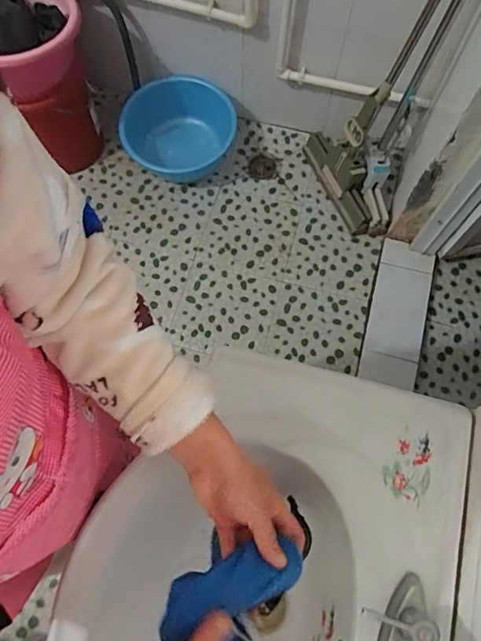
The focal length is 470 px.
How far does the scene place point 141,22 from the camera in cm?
146.8

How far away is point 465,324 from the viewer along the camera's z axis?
5.170ft

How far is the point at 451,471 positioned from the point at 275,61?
134.8 centimetres

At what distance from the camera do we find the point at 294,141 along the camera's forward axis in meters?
1.779

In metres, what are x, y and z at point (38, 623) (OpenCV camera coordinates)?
(-0.525, 0.786, 1.221)

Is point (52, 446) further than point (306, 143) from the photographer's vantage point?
No

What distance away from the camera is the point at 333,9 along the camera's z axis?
54.65 inches

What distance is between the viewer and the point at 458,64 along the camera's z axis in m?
1.336

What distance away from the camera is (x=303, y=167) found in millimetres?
1746

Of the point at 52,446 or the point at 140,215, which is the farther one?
the point at 140,215

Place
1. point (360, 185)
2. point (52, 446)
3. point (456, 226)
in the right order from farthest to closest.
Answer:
point (360, 185), point (456, 226), point (52, 446)

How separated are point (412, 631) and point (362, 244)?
1332 millimetres

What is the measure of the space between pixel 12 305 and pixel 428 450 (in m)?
0.498

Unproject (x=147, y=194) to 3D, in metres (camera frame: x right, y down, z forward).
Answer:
(-0.330, -0.446, 1.664)

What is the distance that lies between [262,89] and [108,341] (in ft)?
4.767

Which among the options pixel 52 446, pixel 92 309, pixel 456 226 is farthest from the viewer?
pixel 456 226

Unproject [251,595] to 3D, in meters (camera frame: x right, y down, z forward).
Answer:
(0.010, 0.251, 0.428)

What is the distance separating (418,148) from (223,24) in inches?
29.46

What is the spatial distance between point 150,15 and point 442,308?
1.321 m

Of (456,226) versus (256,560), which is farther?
(456,226)

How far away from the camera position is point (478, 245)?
1549mm

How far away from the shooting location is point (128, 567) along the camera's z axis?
575 millimetres

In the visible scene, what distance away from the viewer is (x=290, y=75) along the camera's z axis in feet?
4.961
